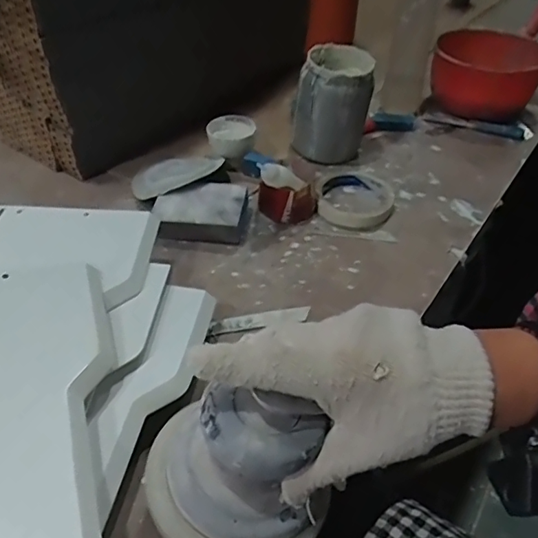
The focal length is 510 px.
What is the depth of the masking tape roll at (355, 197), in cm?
61.9
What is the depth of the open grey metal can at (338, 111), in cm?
66.2
